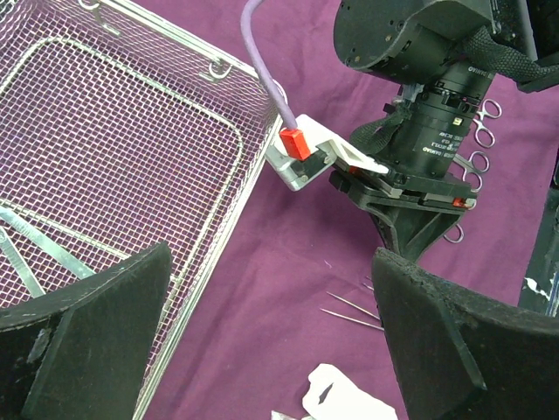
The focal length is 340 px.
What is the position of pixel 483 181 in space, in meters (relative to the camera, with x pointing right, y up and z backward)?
(0.250, 0.036, -0.404)

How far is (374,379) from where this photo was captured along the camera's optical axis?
333 mm

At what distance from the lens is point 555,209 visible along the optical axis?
430 millimetres

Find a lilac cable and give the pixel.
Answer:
[276, 97]

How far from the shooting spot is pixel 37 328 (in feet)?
0.219

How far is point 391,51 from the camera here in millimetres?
186

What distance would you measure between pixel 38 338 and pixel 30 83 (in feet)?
1.040

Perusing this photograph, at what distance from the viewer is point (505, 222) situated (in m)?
0.401

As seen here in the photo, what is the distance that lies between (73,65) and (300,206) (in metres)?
0.249

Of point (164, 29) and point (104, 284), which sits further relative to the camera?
point (164, 29)

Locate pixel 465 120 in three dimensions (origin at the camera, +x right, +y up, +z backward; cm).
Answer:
(13.4, 6.4, -23.7)

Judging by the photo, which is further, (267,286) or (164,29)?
(267,286)

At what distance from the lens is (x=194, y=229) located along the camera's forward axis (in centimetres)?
31.3

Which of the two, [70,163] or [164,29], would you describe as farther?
[70,163]

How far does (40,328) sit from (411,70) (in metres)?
0.216

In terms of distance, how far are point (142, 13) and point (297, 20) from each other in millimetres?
177

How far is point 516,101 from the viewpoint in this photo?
1.427 feet

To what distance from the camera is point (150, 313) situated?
128 millimetres
